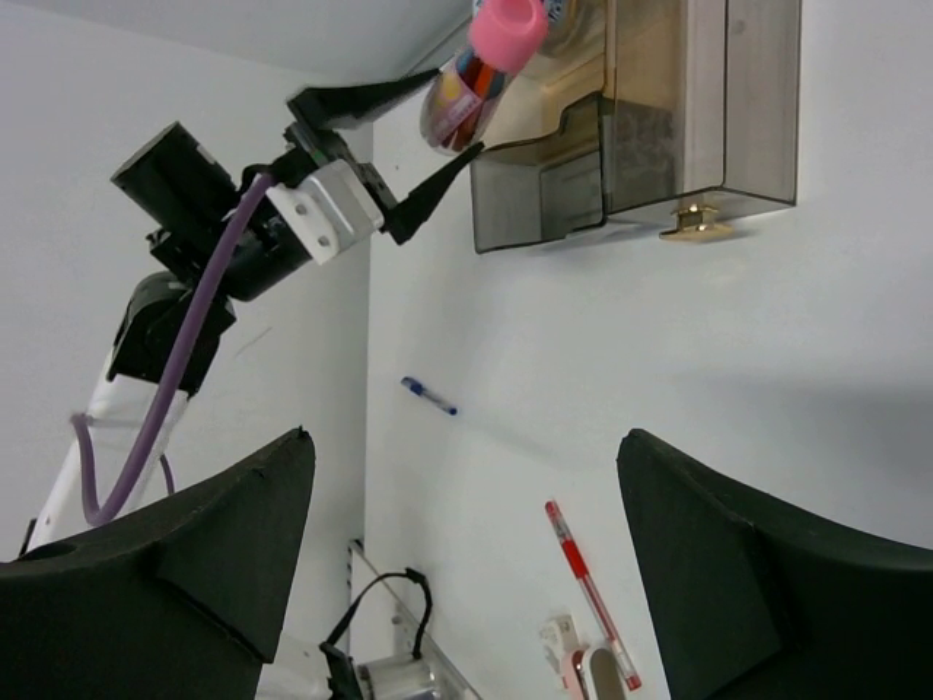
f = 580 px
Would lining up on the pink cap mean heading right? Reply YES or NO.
YES
